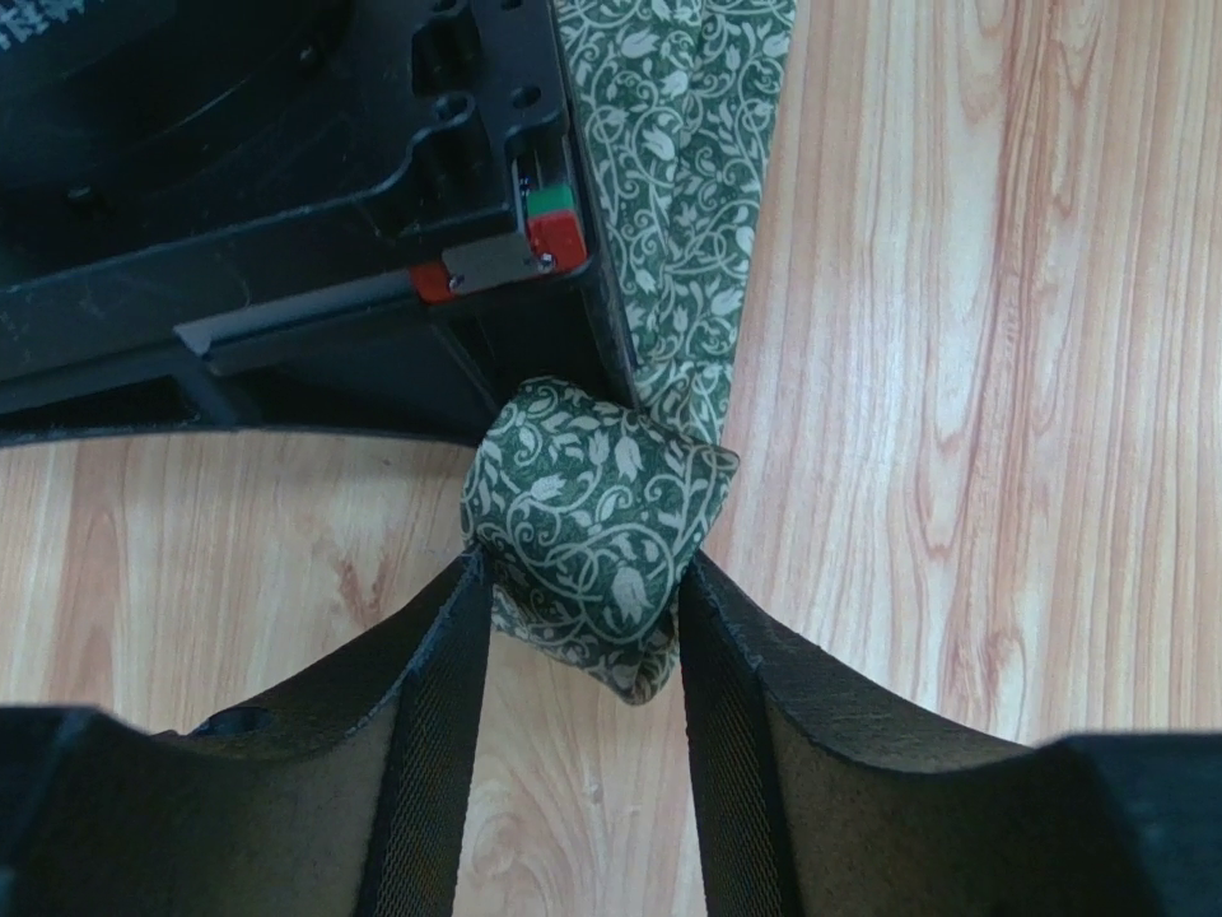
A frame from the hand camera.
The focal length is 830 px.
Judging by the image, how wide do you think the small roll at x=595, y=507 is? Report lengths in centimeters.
Just about 3.9 centimeters.
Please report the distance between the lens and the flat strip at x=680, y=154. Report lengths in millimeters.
About 186 millimeters.
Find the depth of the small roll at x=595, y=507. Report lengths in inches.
That's 5.3 inches.
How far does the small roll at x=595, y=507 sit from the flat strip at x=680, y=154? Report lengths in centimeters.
Roughly 9.5 centimeters in a straight line.
